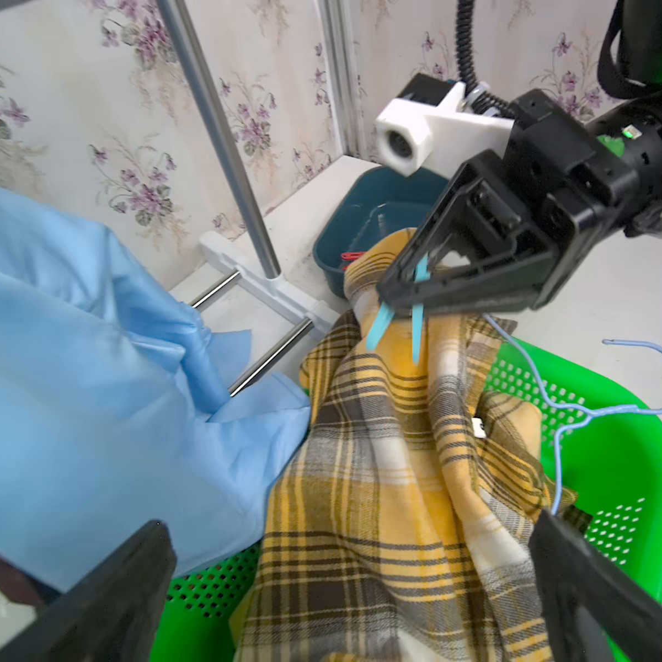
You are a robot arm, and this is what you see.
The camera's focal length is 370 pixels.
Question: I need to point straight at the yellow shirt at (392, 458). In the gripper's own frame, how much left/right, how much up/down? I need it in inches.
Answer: 1.0 inches to the right and 3.8 inches down.

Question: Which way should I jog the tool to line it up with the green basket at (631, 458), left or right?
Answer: Right.

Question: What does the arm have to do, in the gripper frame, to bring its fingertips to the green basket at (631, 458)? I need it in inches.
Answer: 7.9 inches to the right, 4.5 inches down and 5.4 inches forward.

